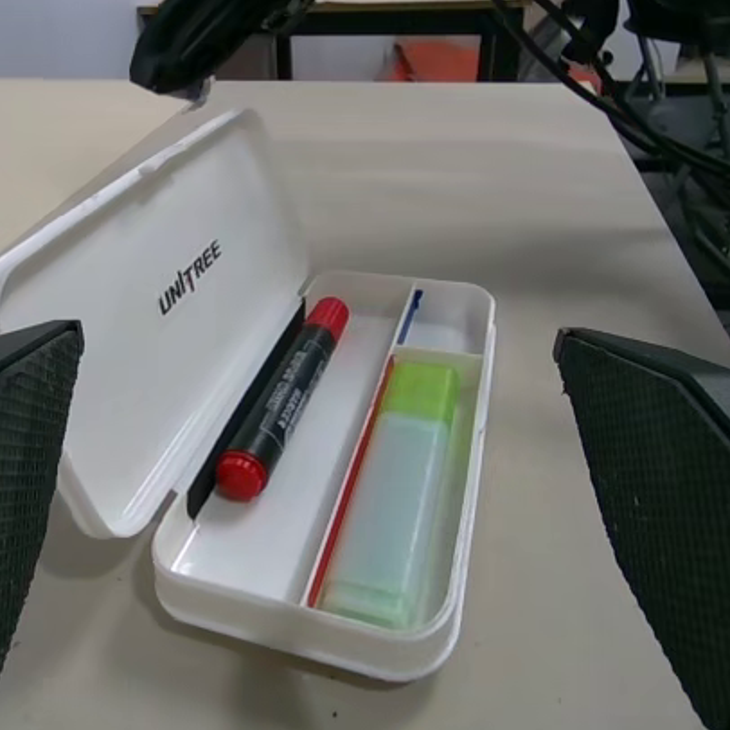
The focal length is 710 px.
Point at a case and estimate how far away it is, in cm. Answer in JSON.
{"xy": [178, 267], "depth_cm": 26.0}
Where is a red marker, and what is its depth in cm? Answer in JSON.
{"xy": [247, 464], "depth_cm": 24.3}
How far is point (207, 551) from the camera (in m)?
0.229
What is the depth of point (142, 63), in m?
0.331
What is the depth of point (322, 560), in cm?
20.9
